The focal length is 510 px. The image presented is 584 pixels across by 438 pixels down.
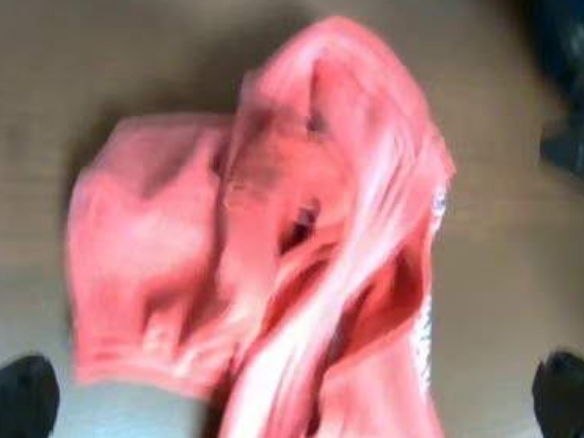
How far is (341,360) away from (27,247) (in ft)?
0.571

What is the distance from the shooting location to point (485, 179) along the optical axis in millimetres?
408

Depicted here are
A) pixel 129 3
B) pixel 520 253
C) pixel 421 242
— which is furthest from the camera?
pixel 520 253

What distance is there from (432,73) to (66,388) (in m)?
0.327

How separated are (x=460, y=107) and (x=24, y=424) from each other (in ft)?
1.259

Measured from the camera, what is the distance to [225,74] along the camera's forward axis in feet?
1.037

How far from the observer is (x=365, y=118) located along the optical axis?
0.248 meters

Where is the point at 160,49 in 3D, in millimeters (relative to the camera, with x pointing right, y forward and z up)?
(-78, 300, 101)

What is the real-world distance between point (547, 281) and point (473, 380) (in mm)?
114

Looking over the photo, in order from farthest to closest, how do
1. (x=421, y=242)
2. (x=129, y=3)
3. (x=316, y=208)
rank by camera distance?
1. (x=129, y=3)
2. (x=421, y=242)
3. (x=316, y=208)

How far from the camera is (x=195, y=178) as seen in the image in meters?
0.245

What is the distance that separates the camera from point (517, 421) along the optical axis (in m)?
0.402

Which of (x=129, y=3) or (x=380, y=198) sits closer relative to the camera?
(x=380, y=198)

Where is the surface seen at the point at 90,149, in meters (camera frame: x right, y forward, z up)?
(-0.110, 0.278, 0.038)

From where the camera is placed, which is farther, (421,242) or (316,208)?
(421,242)

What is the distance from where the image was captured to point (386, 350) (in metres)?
0.273

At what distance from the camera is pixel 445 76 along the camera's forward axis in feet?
1.303

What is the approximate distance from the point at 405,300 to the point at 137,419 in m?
0.158

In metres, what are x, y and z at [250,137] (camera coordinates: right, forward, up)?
(-0.020, 0.247, 0.040)

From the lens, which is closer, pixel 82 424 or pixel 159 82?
pixel 82 424

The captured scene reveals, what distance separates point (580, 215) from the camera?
0.456m

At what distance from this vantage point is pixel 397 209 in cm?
25.0
